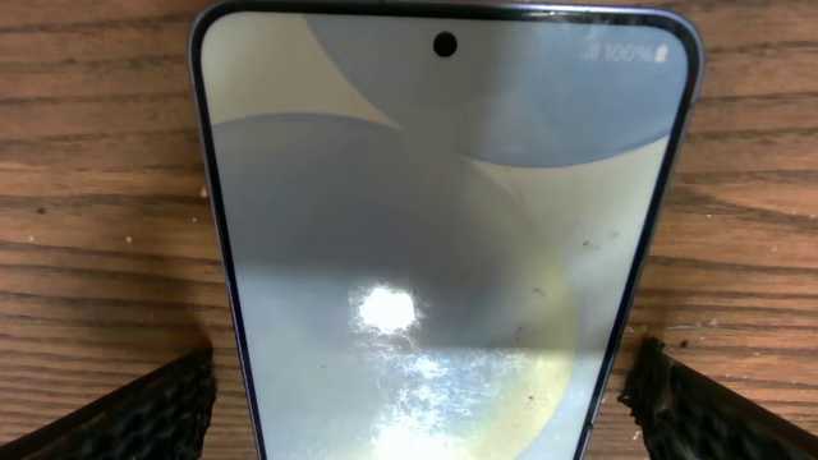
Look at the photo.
[request] What's the straight-line gap from fingertip to the phone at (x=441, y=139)? Report lengths in cm.
[reply] From the end effector fingertips to the phone it is 5.5 cm.
